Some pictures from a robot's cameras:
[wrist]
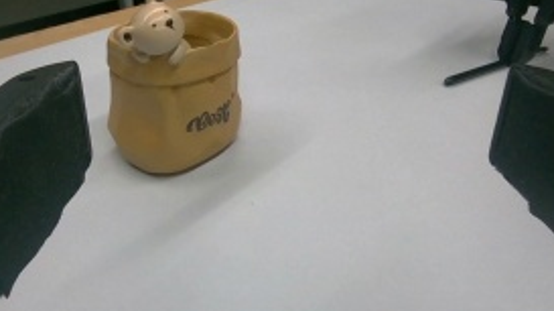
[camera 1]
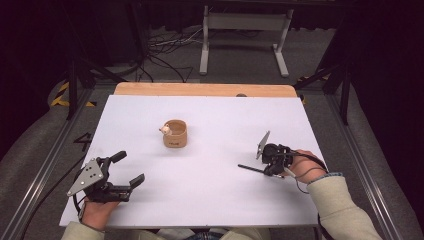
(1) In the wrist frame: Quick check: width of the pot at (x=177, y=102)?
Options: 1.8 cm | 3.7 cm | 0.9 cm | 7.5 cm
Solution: 7.5 cm
